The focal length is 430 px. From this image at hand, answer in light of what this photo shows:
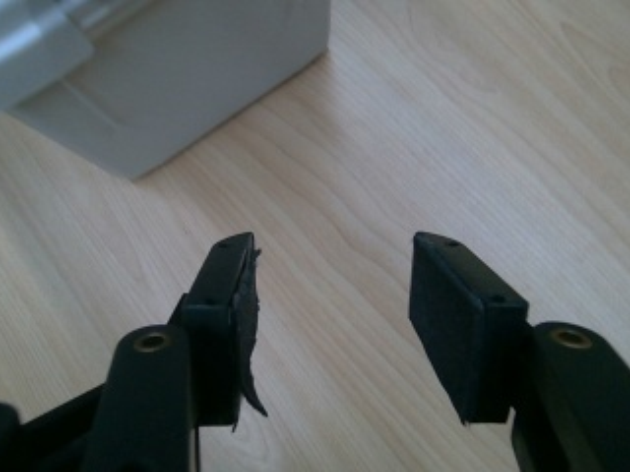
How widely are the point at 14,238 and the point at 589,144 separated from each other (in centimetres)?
34.9

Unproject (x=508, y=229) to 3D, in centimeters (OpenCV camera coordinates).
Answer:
(10.9, -0.4, 24.4)

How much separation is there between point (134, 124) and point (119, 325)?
11.7cm

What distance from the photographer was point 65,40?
0.133m

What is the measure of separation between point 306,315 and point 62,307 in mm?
146

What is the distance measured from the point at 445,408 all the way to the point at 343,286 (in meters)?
0.084

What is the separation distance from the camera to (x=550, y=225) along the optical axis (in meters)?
0.244

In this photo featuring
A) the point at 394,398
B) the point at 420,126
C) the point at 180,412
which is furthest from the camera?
the point at 420,126

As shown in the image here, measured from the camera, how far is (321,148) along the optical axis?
25.8 centimetres

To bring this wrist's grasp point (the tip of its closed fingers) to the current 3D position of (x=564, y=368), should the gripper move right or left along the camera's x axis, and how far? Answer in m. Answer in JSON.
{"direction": "right", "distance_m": 0.031}

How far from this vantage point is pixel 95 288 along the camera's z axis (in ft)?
0.816

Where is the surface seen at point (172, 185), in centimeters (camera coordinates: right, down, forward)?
(-8.8, -3.1, 25.8)

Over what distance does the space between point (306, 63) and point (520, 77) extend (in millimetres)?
129

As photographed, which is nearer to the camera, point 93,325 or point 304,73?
point 93,325

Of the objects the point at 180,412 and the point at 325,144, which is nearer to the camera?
the point at 180,412

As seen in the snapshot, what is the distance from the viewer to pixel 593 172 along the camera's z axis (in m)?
0.248

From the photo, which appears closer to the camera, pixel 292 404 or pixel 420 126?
pixel 292 404

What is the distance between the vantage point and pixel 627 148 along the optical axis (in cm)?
24.9

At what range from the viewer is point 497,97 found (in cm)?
25.9

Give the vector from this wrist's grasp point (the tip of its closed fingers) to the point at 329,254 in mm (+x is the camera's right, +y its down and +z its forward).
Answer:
(4, 2, 134)

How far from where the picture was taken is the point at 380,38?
269 millimetres

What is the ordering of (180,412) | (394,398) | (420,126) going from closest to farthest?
1. (180,412)
2. (394,398)
3. (420,126)

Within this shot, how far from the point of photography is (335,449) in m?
0.227

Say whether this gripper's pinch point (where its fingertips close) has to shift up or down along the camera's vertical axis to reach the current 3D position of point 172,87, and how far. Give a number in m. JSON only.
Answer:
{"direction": "up", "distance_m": 0.079}

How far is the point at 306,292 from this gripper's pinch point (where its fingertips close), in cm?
13.3

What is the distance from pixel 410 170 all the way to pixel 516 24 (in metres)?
0.115

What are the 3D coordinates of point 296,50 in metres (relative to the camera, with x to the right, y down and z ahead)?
(-0.011, -0.103, 0.237)
